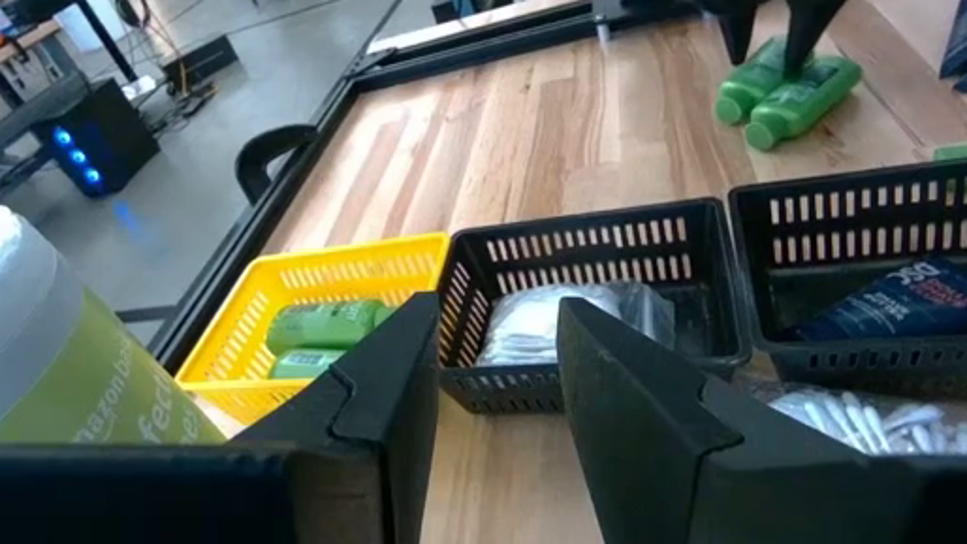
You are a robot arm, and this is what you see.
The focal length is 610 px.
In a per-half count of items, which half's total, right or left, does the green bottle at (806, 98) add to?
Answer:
Right.
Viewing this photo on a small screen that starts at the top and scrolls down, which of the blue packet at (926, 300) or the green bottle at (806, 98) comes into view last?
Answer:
The blue packet.
